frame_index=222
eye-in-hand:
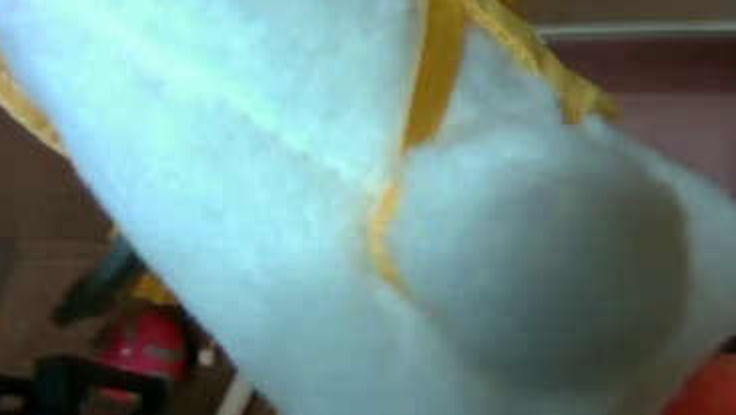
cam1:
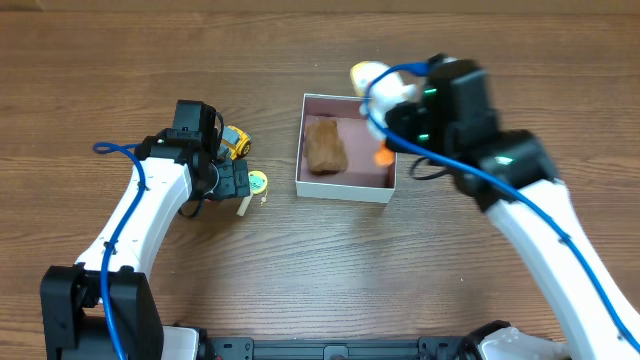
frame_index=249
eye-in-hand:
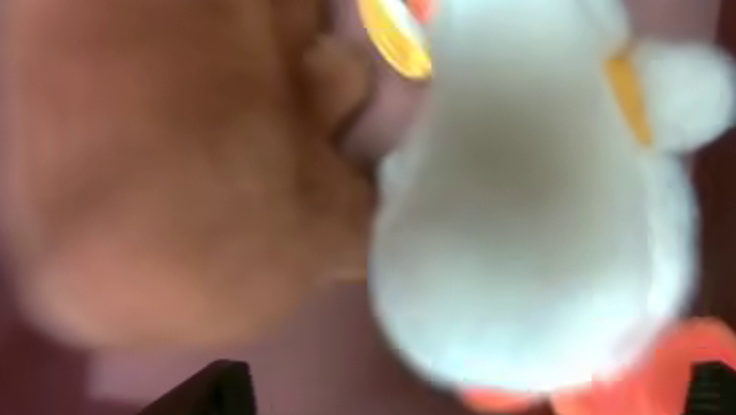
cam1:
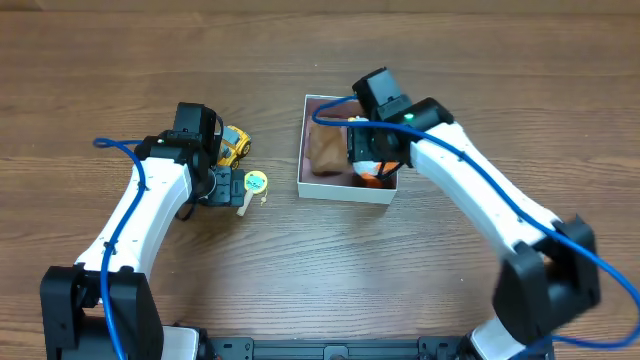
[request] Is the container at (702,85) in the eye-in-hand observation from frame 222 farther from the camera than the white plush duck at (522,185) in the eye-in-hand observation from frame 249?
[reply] Yes.
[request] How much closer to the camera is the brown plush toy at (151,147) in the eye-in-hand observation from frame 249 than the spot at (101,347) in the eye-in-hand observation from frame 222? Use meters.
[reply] 0.306 meters.
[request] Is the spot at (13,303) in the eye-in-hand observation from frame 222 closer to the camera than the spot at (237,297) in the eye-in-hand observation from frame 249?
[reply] No.
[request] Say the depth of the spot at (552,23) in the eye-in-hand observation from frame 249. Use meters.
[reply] 0.133 meters.
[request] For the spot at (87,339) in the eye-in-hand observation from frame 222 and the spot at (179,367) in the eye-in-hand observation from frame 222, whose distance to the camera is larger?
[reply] The spot at (87,339) in the eye-in-hand observation from frame 222.
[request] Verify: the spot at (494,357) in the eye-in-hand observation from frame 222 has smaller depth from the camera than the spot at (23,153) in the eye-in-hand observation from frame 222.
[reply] Yes.
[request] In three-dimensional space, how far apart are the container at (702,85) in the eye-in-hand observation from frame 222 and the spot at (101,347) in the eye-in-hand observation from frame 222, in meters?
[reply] 0.395 meters.
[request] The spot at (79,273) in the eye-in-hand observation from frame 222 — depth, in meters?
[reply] 0.545 meters.
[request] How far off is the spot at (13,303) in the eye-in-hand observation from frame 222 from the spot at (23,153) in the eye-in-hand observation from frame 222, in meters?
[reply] 0.130 meters.
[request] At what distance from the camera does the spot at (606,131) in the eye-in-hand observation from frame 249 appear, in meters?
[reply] 0.130 meters.
